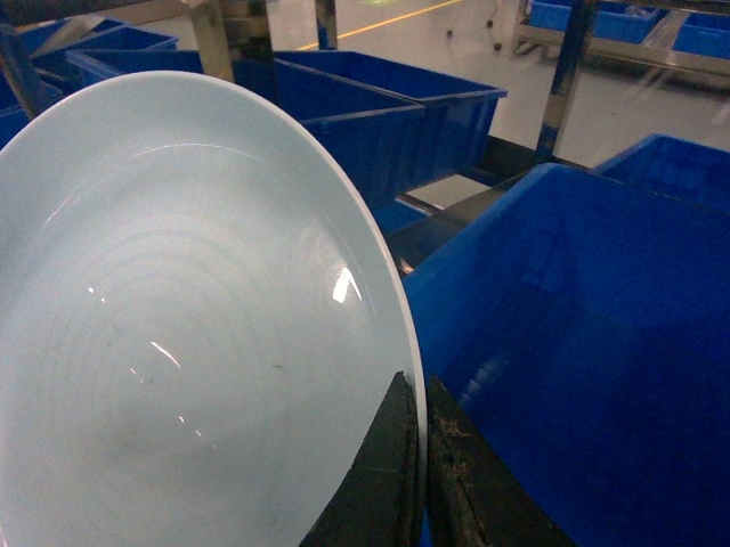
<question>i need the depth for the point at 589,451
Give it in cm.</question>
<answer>about 40.2 cm</answer>
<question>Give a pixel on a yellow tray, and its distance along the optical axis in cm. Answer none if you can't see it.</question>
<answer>none</answer>
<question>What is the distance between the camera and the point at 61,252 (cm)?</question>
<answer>about 14.1 cm</answer>
